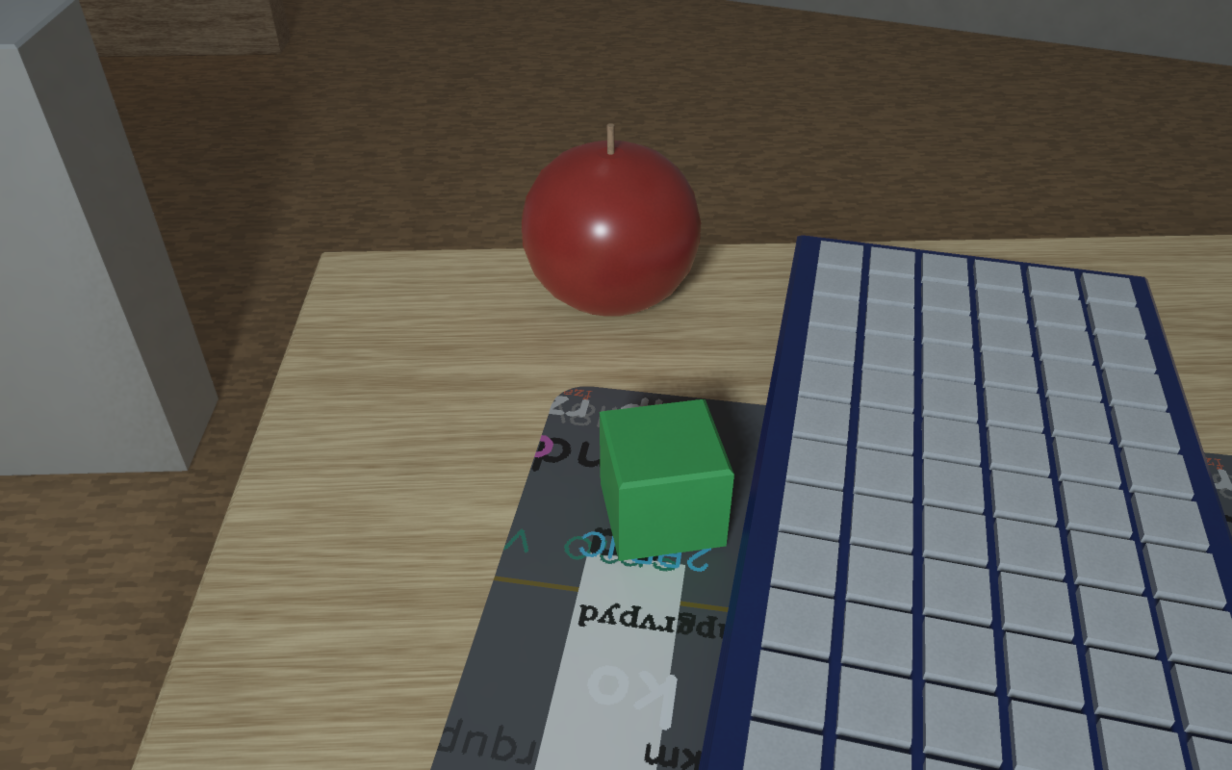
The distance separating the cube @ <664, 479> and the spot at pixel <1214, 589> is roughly 141 millimeters.
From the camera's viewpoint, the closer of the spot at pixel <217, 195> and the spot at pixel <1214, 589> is the spot at pixel <1214, 589>.
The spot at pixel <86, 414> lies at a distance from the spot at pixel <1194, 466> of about 1447 millimeters.
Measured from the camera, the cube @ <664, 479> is 253 millimeters away.
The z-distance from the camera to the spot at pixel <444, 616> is 258 millimeters.
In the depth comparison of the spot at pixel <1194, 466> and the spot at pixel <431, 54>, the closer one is the spot at pixel <1194, 466>.
